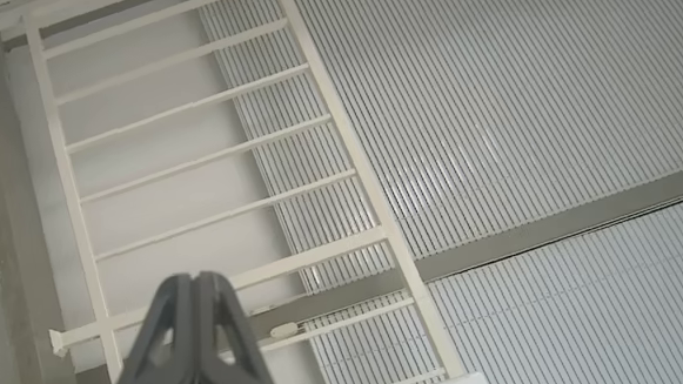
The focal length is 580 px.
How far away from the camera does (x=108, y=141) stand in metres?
1.705

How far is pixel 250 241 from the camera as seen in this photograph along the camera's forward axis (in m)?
1.634

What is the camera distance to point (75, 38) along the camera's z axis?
6.036 feet

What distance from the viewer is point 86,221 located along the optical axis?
62.94 inches

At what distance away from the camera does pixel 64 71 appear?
1.799m
